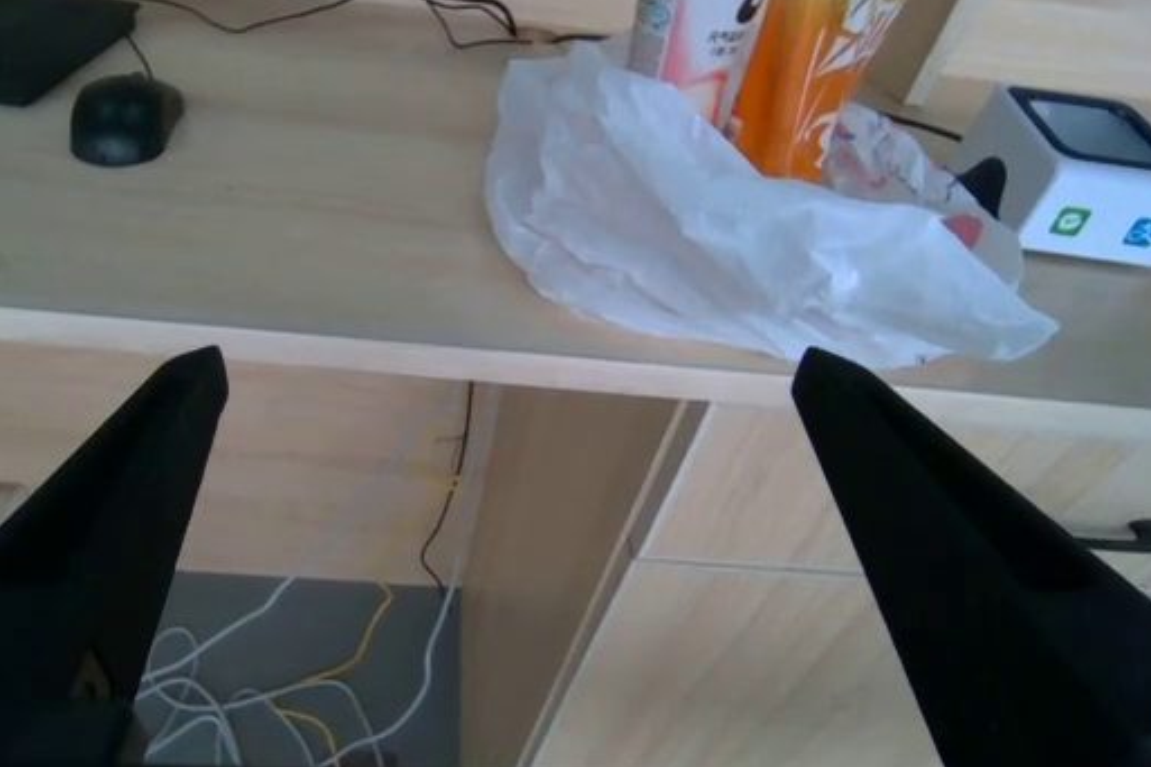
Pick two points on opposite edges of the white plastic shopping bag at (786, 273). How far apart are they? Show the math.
Real size ≈ 26.4 cm
Opposite edges: (496, 137), (953, 351)
Apparent size = sqrt((953 - 496)^2 + (351 - 137)^2) = 505 px
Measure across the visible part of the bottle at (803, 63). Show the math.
Real size ≈ 5.7 cm
Opposite edges: (757, 41), (855, 87)
Apparent size = sqrt((855 - 757)^2 + (87 - 41)^2) = 108 px
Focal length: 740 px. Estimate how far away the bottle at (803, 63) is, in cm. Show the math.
Depth = focal length * real size / apparent size = 740 * 5.7 / 108 = 39.1 cm
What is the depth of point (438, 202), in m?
0.417
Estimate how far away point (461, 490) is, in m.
1.070
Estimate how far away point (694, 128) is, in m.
0.302
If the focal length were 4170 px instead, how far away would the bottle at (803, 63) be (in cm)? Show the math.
Depth = focal length * real size / apparent size = 4170 * 5.7 / 108 = 220.1 cm
